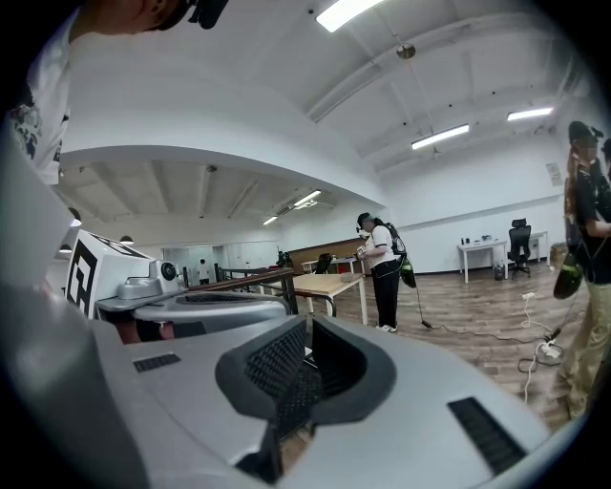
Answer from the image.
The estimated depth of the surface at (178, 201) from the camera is 13.3 ft.
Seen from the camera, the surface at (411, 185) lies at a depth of 11.1 ft.
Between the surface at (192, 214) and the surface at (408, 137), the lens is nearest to the surface at (408, 137).
